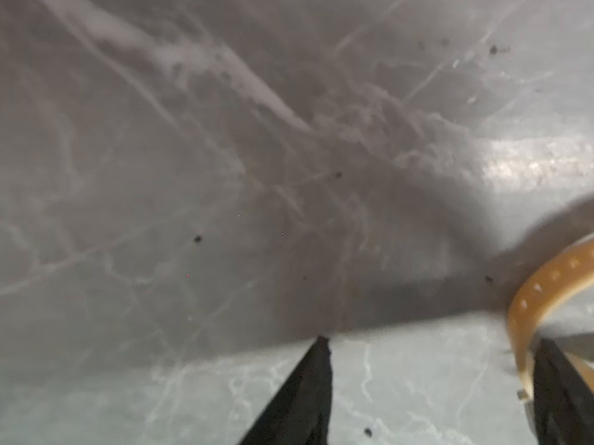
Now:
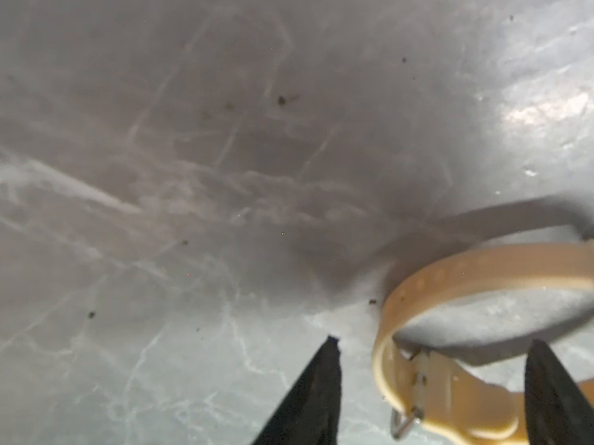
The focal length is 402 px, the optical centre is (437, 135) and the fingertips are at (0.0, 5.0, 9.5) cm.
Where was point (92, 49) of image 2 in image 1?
out of view
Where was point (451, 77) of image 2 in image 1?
out of view
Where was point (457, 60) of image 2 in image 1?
out of view
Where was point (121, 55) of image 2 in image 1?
out of view
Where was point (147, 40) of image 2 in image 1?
out of view
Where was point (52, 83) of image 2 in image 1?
out of view
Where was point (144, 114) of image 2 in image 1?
[363, 28]
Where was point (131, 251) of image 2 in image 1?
[278, 173]
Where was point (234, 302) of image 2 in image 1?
[355, 253]
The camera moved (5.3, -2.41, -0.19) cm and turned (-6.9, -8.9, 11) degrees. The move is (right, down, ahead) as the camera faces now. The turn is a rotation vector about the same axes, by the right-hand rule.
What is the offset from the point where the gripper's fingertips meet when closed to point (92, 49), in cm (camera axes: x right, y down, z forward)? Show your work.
Same point in image 1: out of view, so can't triangulate
Depth by eye ≈ 7.6 cm
Right of the camera = (x - centre x) * depth / focal length = (92 - 437) * 7.6 / 402 = -6.5 cm
Down from the camera = (y - centre y) * depth / focal length = (49 - 135) * 7.6 / 402 = -1.6 cm
Offset = (right, down, depth) - fingertips = (-6.5, -1.6, 7.6) - (0.0, 5.0, 9.5) = (-6.5, -6.6, -1.9) cm
Would the fingertips close on that exact spot? no
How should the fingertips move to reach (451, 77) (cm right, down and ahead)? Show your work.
Same point in image 1: out of view, so can't triangulate
Depth by eye ≈ 8.4 cm
Right of the camera = (x - centre x) * depth / focal length = (451 - 437) * 8.4 / 402 = 0.3 cm
Down from the camera = (y - centre y) * depth / focal length = (77 - 135) * 8.4 / 402 = -1.2 cm
Offset = (right, down, depth) - fingertips = (0.3, -1.2, 8.4) - (0.0, 5.0, 9.5) = (0.3, -6.2, -1.1) cm
Would the fingertips close on that exact spot? no
